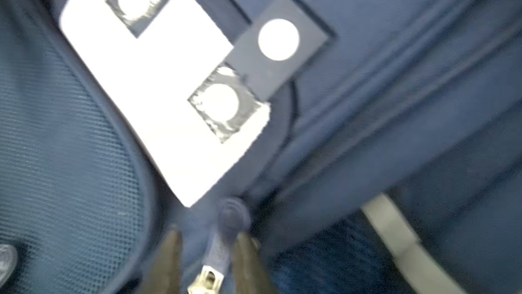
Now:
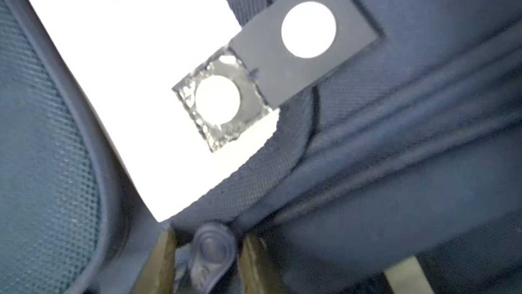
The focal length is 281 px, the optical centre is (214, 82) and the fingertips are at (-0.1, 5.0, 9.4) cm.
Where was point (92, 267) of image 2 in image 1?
[140, 248]
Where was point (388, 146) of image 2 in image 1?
[355, 117]
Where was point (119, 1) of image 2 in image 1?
[141, 40]
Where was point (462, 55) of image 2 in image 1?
[393, 39]
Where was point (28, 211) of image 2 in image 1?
[85, 210]
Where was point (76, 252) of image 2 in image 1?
[124, 236]
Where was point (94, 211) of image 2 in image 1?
[138, 201]
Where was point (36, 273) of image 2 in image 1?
[94, 258]
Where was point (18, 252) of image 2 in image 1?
[78, 244]
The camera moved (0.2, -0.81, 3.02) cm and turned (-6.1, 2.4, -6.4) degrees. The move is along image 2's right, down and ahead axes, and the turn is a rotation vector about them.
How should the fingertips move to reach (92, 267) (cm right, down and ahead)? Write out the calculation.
Match in image 1: (140, 248)
Lens distortion: small
Without the rotation = (140, 248) rotated by (6.1, -2.4, 6.4) degrees = (116, 202)
Disparity in y = 202 - 267 = -65 px
Pixels from centre = 202 - 82 = 120 px
Depth = (focal length * move down - pixels from centre * move ahead) / disparity = (281 * (-0.81) - 120 * 3.02) / (-65) = (-227.61 - 362.4) / (-65) = -590.01 / (-65) = 9.1 cm
Right of the camera ≈ -3.9 cm
Down from the camera ≈ 5.6 cm
Offset = (right, down, depth) - fingertips = (-3.9, 5.6, 9.1) - (-0.1, 5.0, 9.4) = (-3.8, 0.6, -0.3) cm
Would closing now pinch that exact spot? maybe
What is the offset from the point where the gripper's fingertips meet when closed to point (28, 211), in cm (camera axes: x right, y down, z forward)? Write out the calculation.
Match in image 1: (85, 210)
Lens distortion: small
Without the rotation = (85, 210) rotated by (6.1, -2.4, 6.4) degrees = (64, 162)
Disparity in y = 162 - 211 = -49 px
Pixels from centre = 162 - 82 = 80 px
Depth = (focal length * move down - pixels from centre * move ahead) / disparity = (281 * (-0.81) - 80 * 3.02) / (-49) = (-227.61 - 241.6) / (-49) = -469.21 / (-49) = 9.6 cm
Right of the camera ≈ -6.3 cm
Down from the camera ≈ 4.1 cm
Offset = (right, down, depth) - fingertips = (-6.3, 4.1, 9.6) - (-0.1, 5.0, 9.4) = (-6.2, -0.9, 0.2) cm
Would closing now pinch that exact spot? no
